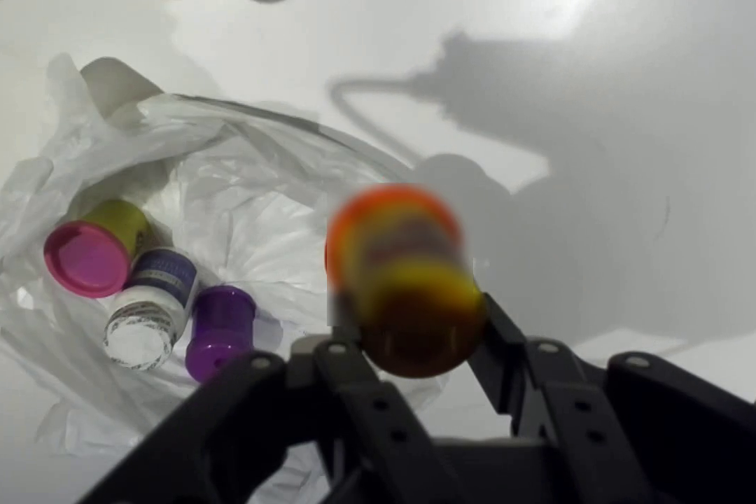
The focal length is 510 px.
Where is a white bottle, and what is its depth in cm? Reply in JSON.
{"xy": [153, 302], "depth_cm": 30.4}
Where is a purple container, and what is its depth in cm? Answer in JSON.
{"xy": [225, 305], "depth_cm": 35.5}
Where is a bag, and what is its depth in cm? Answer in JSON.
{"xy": [237, 176], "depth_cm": 30.7}
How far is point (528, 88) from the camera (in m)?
0.297
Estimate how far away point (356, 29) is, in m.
0.287
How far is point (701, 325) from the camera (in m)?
0.370
